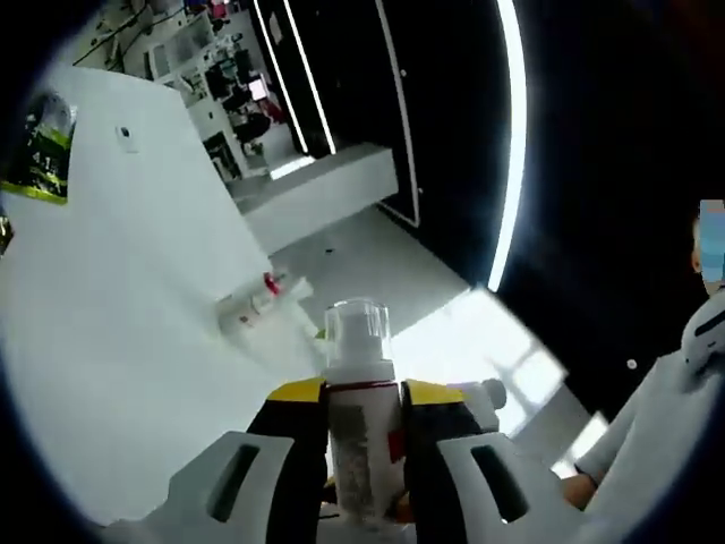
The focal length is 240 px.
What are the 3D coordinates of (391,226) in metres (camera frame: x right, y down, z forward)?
(0.415, -0.762, 3.945)

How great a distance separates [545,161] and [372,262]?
258.5 cm

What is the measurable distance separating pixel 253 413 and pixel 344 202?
3073 mm

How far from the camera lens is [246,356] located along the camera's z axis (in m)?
0.413

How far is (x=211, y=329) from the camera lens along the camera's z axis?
33.7 cm

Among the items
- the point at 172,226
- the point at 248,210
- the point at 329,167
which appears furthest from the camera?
the point at 329,167

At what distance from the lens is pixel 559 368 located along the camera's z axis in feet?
6.192

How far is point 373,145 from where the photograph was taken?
3131 mm

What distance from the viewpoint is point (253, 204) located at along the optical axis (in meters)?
2.621

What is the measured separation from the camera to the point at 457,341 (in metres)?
2.449

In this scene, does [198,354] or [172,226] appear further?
[172,226]

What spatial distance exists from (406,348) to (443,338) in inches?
17.12

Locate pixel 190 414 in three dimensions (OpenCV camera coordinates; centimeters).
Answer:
(-19.5, 15.8, 17.7)

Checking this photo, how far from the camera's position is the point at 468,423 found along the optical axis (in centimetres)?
6.5

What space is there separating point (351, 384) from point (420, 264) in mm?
3297

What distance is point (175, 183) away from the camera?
0.393 metres

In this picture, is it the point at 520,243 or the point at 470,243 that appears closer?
the point at 520,243

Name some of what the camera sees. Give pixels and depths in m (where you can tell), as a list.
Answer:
- white table [126, 329]
- green packet [40, 149]
- pump bottle [360, 425]: 0.083 m
